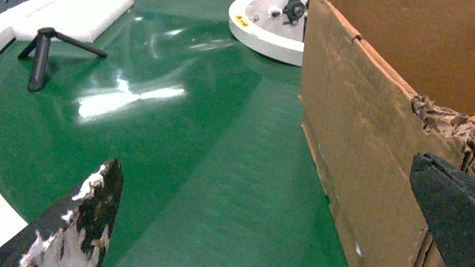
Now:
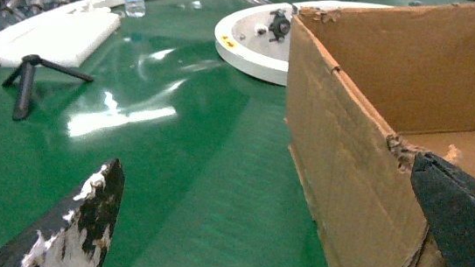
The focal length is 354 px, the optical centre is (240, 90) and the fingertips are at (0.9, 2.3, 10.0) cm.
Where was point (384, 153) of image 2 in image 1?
[408, 116]
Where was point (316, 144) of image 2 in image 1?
[332, 117]
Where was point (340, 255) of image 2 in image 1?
[354, 226]
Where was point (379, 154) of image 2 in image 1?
[402, 118]
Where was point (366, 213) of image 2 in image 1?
[385, 179]
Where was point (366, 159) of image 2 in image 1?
[388, 125]
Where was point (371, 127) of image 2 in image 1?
[395, 90]
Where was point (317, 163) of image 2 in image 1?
[332, 136]
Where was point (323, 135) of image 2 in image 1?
[340, 107]
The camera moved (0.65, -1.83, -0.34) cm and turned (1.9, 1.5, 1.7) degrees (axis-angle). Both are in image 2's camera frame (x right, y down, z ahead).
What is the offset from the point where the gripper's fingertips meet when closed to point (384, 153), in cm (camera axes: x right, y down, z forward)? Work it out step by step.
Match in image 1: (408, 116)
Lens distortion: small
Without the rotation = (408, 116) rotated by (-1.9, -1.5, -1.7) degrees = (398, 123)
Shift in y = 123 − 153 = -30 px
Pixels from centre = 123 − 90 = 33 px
Depth = (focal length × move down − pixels from centre × move ahead) / shift = (354 × (-1.83) − 33 × (-0.34)) / (-30) = (-647.82 − (-11.22)) / (-30) = -636.6 / (-30) = 21.2 cm
Right of the camera = (x − centre x) × depth / focal length = (384 − 240) × 21.2 / 354 = 8.6 cm
Down from the camera = (y − centre y) × depth / focal length = (153 − 90) × 21.2 / 354 = 3.8 cm
Offset = (right, down, depth) − fingertips = (8.6, 3.8, 21.2) − (0.9, 2.3, 10.0) = (7.7, 1.5, 11.2) cm
Between the fingers? no
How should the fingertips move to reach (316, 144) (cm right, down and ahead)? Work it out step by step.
Match in image 1: (332, 117)
Lens distortion: small
Without the rotation = (332, 117) rotated by (-1.9, -1.5, -1.7) degrees = (323, 126)
Shift in y = 126 − 144 = -18 px
Pixels from centre = 126 − 90 = 36 px
Depth = (focal length × move down − pixels from centre × move ahead) / shift = (354 × (-1.83) − 36 × (-0.34)) / (-18) = (-647.82 − (-12.24)) / (-18) = -635.58 / (-18) = 35.3 cm
Right of the camera = (x − centre x) × depth / focal length = (316 − 240) × 35.3 / 354 = 7.6 cm
Down from the camera = (y − centre y) × depth / focal length = (144 − 90) × 35.3 / 354 = 5.4 cm
Offset = (right, down, depth) − fingertips = (7.6, 5.4, 35.3) − (0.9, 2.3, 10.0) = (6.7, 3.1, 25.3) cm
Between the fingers? no
